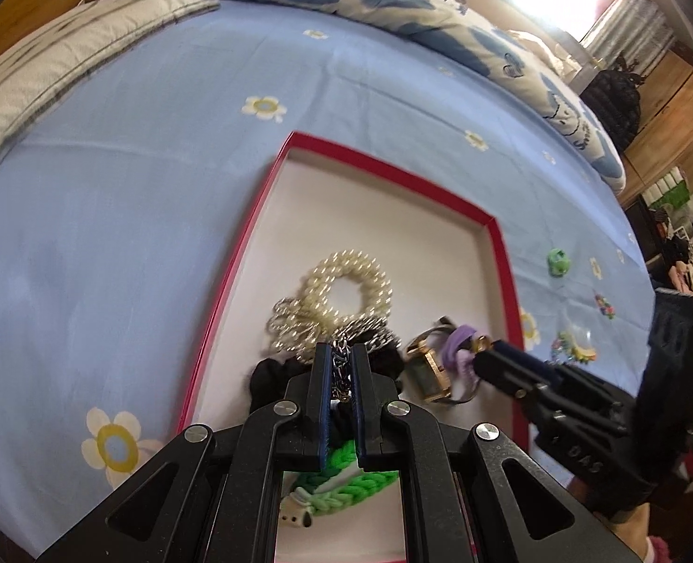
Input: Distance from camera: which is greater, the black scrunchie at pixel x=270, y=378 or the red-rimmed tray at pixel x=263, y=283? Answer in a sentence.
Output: Between the red-rimmed tray at pixel x=263, y=283 and the black scrunchie at pixel x=270, y=378, the one that lies farther from the camera is the red-rimmed tray.
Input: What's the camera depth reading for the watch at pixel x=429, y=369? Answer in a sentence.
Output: The watch at pixel x=429, y=369 is at a depth of 16.1 cm.
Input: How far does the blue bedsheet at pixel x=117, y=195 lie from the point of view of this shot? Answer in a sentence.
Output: The blue bedsheet at pixel x=117, y=195 lies at roughly 15.6 cm from the camera.
